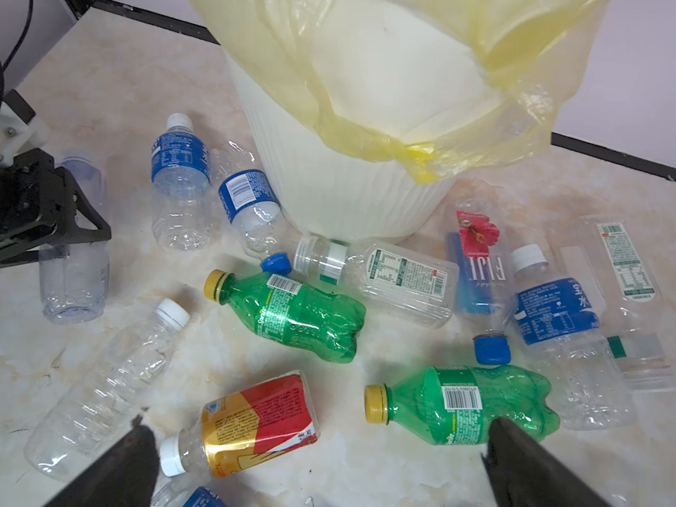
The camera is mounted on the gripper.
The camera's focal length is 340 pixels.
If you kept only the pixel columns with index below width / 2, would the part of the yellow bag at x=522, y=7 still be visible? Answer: no
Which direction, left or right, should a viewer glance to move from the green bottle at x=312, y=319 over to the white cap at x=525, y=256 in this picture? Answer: right
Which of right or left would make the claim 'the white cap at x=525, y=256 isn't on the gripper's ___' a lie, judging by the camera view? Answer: right
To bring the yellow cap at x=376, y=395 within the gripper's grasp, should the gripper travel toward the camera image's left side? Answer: no
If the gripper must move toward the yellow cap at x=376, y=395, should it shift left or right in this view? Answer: right
